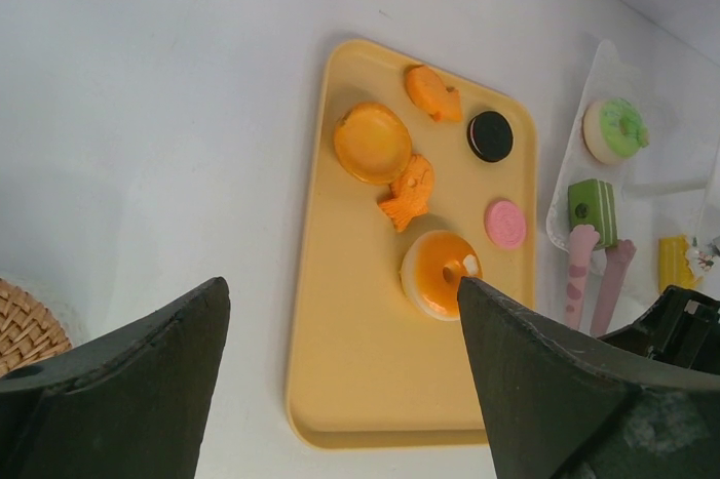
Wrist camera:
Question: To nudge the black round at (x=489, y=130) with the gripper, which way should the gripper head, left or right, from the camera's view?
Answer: Right.

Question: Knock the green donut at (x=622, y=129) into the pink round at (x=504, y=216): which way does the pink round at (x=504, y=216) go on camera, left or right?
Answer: Left.

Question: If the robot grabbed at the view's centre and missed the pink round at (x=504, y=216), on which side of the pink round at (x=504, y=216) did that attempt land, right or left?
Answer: Left.

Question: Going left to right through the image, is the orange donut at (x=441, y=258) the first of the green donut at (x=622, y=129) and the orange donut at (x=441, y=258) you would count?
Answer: Yes.

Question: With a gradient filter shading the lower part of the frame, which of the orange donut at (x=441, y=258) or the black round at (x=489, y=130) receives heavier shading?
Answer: The orange donut.

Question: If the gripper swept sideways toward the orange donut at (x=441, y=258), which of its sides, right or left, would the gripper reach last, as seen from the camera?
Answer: Right.

